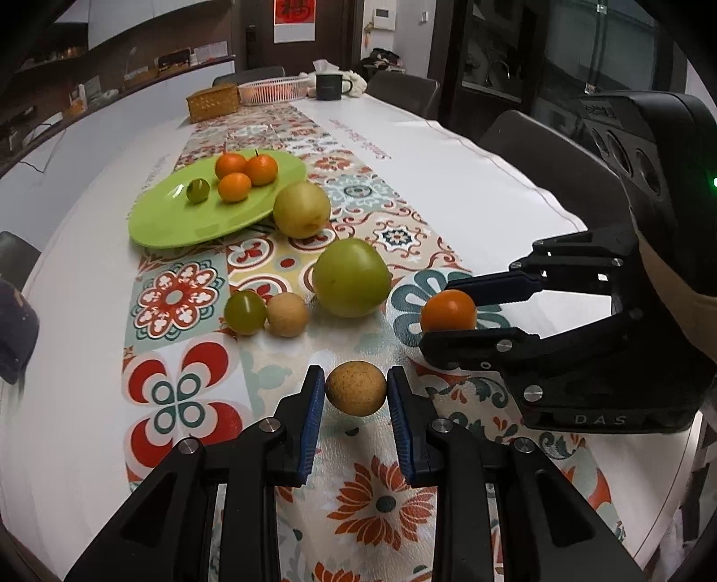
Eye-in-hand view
Is the green plate at column 179, row 220 nearer to the camera than the yellow pear at column 301, row 209, or the other way round? Answer: the yellow pear
From where the camera stands, is the white basket at column 274, row 90 or the small brown round fruit at column 356, row 388 closer? Answer: the small brown round fruit
Identify the one closer to the camera: the small green fruit at column 197, row 190 or the big green apple at column 350, row 278. Answer: the big green apple
The wicker box at column 213, row 102 — depth? Answer: 22.8 inches
Which is at less depth: pixel column 224, row 157 or pixel column 352, row 151? Answer: pixel column 224, row 157
